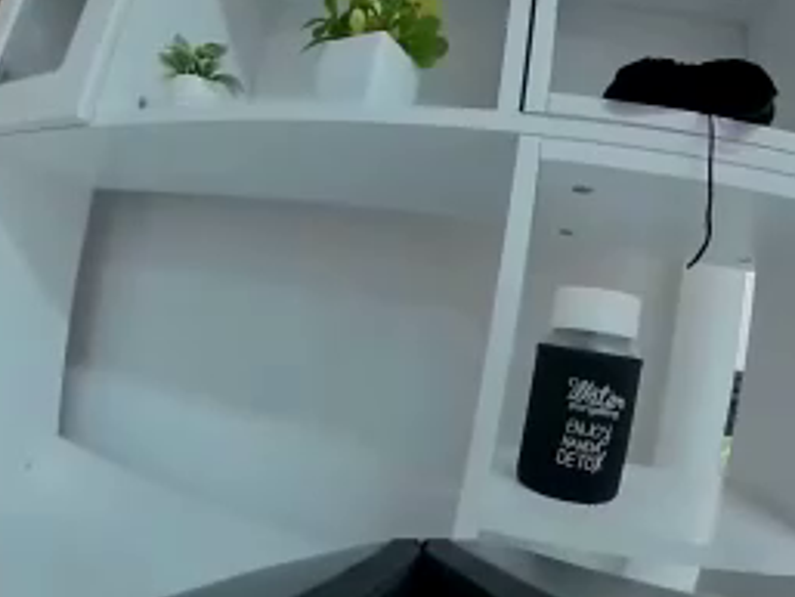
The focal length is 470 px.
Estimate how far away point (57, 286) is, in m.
0.632
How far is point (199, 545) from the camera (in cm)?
56.1
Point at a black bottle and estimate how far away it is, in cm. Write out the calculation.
Location: (580, 397)
Edge pixels: (533, 385), (636, 403)
Size in the image = sqrt((636 - 533)**2 + (403 - 385)**2) = 105 px
Real size ~ 7.5 cm
Distance = focal length * real size / size in the image = 470 * 7.5 / 105 = 33.6 cm
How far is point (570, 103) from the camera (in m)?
0.279
